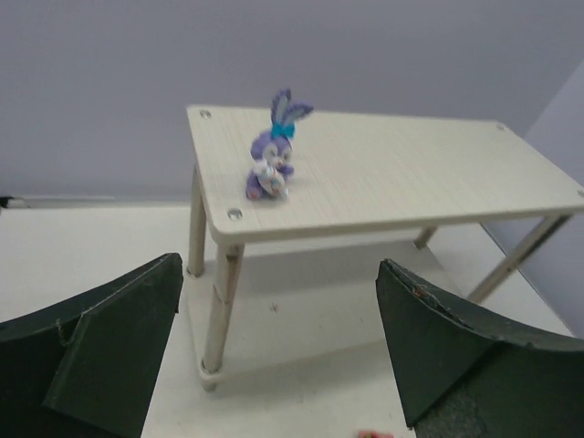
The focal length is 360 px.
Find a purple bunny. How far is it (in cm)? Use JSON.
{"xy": [270, 148], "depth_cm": 28.9}
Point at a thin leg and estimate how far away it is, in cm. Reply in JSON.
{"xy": [536, 236], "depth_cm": 51.0}
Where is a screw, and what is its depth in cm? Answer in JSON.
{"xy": [234, 213], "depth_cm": 29.4}
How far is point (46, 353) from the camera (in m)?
0.068
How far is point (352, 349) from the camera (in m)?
0.552
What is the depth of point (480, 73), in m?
0.748
